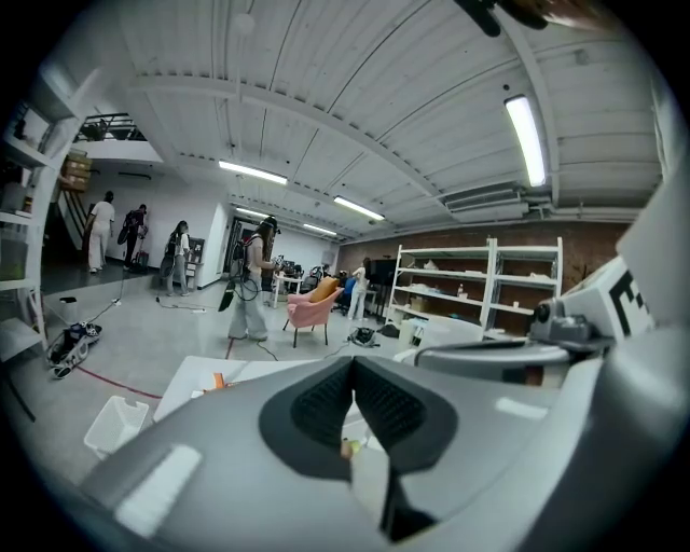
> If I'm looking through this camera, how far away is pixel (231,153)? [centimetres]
215.1
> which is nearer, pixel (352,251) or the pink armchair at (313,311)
pink armchair at (313,311)
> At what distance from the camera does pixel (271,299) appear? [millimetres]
4153
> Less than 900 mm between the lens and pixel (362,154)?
No.
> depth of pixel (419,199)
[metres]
2.967
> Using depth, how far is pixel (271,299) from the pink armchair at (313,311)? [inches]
104.0
